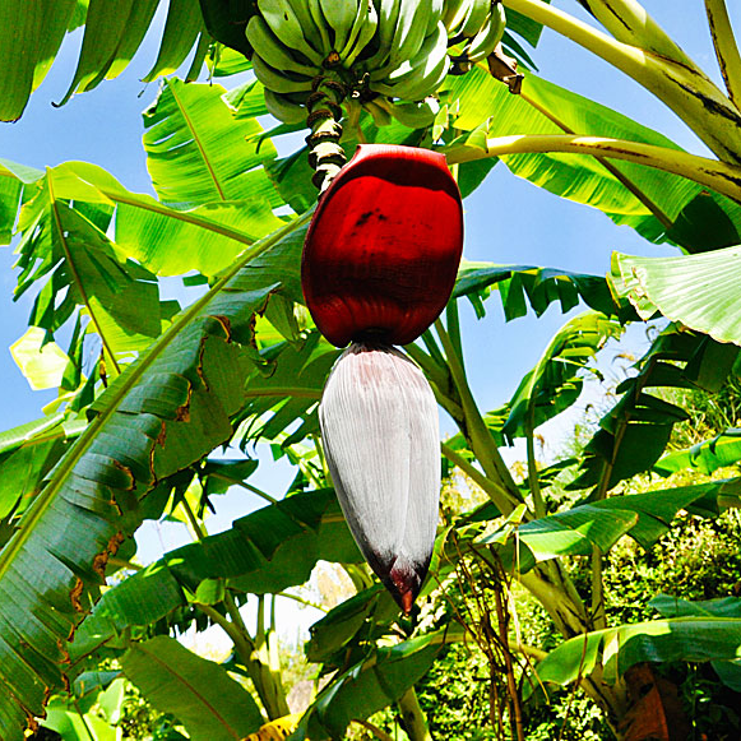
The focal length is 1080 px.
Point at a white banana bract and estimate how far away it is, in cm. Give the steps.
Pixel: (384, 462)
Endpoints: (366, 344), (407, 610)
Size in the image = √((407 - 366)² + (610 - 344)²) = 269 px
Actual size ≈ 19.0 cm
Depth = focal length · actual size / size in the image = 1080 · 19.0 / 269 = 76.3 cm
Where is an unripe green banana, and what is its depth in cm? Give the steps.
Pixel: (418, 70)
Endpoints: (390, 96), (447, 42)
Size in the image = √((447 - 390)² + (96 - 42)²) = 79 px
Actual size ≈ 7.8 cm
Depth = focal length · actual size / size in the image = 1080 · 7.8 / 79 = 106.6 cm
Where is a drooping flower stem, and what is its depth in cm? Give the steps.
Pixel: (325, 130)
Endpoints: (322, 193), (327, 77)
Size in the image = √((327 - 322)² + (193 - 77)²) = 116 px
Actual size ≈ 9.1 cm
Depth = focal length · actual size / size in the image = 1080 · 9.1 / 116 = 84.7 cm
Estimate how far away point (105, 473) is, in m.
1.418
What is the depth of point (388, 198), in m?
0.787
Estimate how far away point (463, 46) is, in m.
1.232
